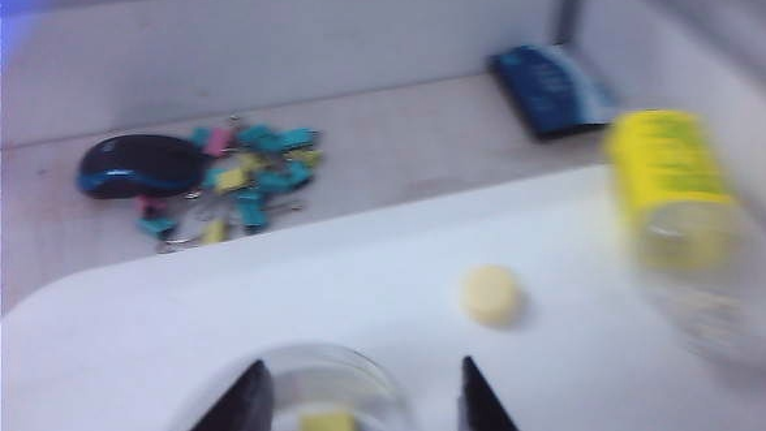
The arm's lateral step to align the jaws with the dark mouse at pixel 134,164 is 0.231 meters to the left.
Distance from the fingertips to the yellow clip at pixel 331,430: 0.220 meters.
Measured from the camera, the dark mouse at pixel 134,164 is 0.480 meters away.
